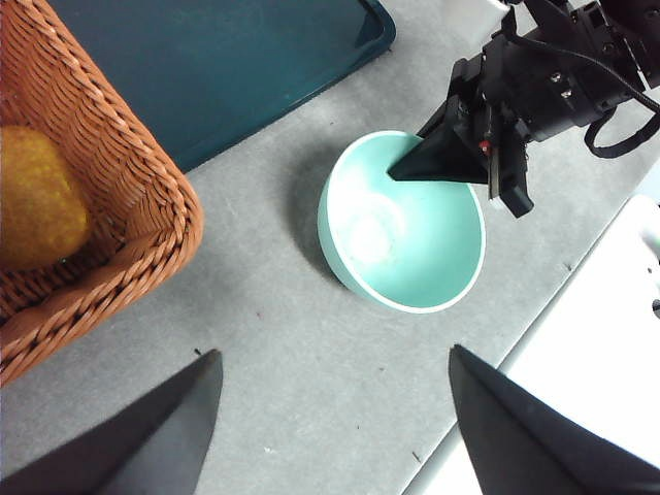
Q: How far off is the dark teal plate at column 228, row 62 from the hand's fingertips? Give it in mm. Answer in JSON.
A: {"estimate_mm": 287}
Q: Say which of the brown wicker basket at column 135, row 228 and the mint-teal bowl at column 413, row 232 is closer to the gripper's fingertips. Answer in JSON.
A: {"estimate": "brown wicker basket"}
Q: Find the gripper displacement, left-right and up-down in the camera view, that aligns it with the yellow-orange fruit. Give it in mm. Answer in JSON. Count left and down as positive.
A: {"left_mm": 143, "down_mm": -14}
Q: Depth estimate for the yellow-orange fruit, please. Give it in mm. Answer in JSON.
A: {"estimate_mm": 221}
